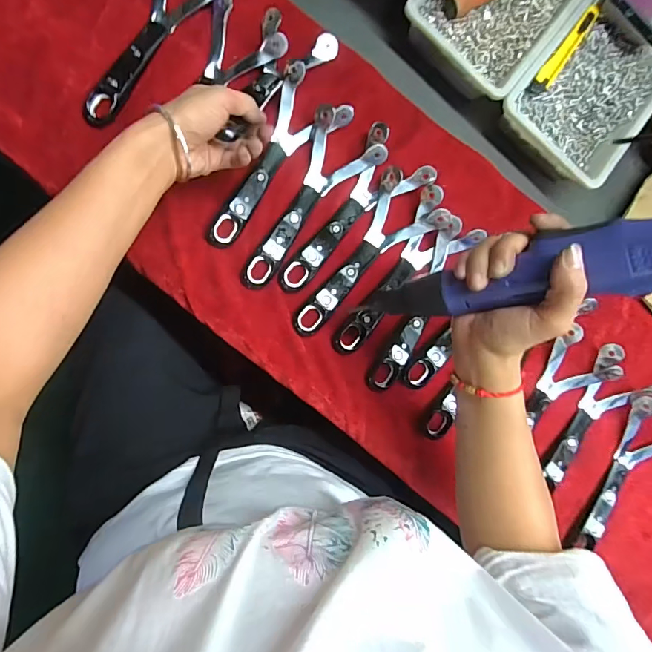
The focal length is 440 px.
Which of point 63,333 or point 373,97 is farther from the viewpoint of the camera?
point 373,97

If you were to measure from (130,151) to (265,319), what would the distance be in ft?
0.68

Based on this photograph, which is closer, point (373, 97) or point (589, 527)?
point (373, 97)

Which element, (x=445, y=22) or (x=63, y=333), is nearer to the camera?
(x=63, y=333)

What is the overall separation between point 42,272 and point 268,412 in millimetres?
412

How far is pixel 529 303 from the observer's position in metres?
0.32

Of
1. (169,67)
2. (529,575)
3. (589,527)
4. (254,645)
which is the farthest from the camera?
(589,527)

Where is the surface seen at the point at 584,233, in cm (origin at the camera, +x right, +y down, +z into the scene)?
(17.7, -6.5, 31.2)

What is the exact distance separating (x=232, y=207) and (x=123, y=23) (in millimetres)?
220

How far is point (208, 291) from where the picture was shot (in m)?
0.44

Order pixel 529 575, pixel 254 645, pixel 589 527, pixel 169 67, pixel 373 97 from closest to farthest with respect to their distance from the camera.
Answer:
pixel 254 645, pixel 529 575, pixel 169 67, pixel 373 97, pixel 589 527

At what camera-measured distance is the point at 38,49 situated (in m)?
0.39

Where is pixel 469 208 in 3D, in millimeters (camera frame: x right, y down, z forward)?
(162, -136, 505)

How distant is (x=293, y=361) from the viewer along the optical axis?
46.0 centimetres

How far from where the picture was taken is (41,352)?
271 millimetres

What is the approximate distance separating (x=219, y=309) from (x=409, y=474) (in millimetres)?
269

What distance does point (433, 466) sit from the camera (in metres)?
0.49

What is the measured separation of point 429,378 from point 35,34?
532 millimetres

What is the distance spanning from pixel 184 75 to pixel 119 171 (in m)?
0.20

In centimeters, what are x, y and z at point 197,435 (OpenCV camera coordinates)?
(-15.2, 12.7, 51.4)

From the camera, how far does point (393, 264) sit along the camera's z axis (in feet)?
1.60

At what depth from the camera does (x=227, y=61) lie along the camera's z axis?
437 millimetres

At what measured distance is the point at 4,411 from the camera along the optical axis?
0.25 m
